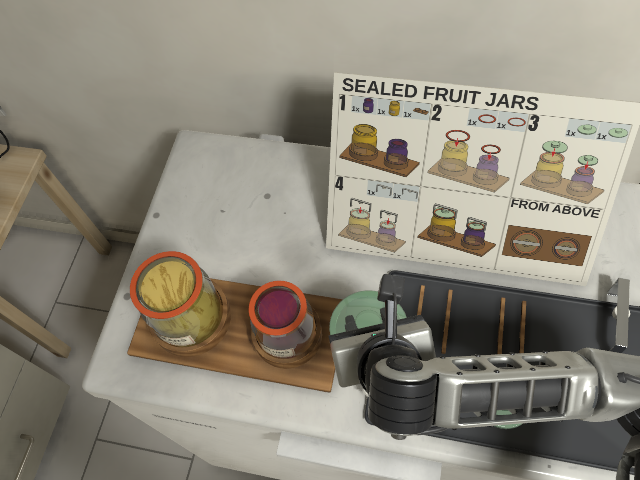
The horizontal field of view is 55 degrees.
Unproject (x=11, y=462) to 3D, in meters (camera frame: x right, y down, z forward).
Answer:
(-0.775, 0.559, 1.536)

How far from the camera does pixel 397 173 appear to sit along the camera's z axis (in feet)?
3.067

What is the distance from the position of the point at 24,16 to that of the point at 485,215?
3.147ft

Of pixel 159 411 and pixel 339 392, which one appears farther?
pixel 159 411

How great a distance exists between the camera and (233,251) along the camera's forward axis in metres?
1.052

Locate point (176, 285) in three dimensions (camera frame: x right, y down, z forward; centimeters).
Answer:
(-20.4, 6.5, 87.0)

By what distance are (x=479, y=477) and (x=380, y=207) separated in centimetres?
44.8

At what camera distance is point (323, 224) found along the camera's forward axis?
3.489 feet

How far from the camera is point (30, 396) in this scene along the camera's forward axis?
5.170ft

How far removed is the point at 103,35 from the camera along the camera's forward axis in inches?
47.24

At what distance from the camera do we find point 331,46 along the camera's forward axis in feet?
3.618

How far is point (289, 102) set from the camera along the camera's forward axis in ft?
4.151

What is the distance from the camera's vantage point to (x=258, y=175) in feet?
3.684

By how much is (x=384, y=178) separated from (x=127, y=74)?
66.5 centimetres

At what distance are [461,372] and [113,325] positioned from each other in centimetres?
63.9

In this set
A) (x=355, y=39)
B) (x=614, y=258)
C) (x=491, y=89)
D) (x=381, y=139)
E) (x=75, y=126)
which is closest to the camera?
(x=491, y=89)

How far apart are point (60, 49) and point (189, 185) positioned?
440 millimetres

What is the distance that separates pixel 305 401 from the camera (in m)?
0.921

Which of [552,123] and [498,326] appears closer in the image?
[552,123]

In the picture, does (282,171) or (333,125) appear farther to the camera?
(282,171)

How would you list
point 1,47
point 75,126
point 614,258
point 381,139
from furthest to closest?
point 75,126
point 1,47
point 614,258
point 381,139

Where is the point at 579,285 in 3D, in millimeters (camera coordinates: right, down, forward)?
(413, 72, 974)

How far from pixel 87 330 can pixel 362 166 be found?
1.330 m
